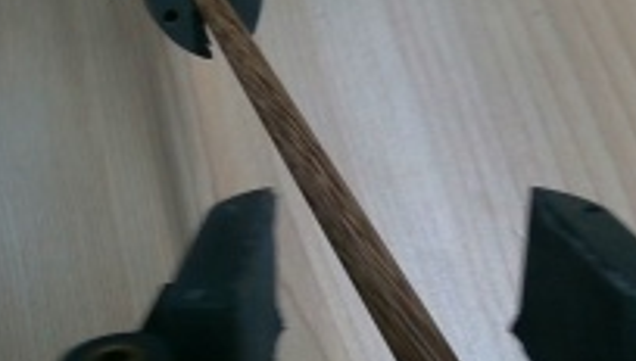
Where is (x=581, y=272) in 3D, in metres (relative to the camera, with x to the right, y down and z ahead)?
(0.033, 0.011, 0.082)

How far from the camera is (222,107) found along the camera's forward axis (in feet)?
0.675

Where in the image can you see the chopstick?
[369, 259]

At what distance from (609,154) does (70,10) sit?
17.3cm

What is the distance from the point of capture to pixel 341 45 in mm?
215

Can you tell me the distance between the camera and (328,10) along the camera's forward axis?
21.9 centimetres

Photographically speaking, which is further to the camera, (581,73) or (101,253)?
(581,73)

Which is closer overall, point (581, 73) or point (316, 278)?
point (316, 278)

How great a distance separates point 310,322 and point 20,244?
8.3cm

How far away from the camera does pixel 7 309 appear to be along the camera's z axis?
18.2cm

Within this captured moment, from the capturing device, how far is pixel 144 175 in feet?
0.647

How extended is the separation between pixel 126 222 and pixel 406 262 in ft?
0.263

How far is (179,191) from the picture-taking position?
196 mm

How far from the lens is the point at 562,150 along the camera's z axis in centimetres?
20.8

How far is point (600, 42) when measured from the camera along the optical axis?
0.727ft

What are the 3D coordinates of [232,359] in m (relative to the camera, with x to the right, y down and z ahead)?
(-0.009, 0.019, 0.073)

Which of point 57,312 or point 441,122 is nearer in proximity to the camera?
point 57,312

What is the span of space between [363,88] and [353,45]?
1.5 centimetres
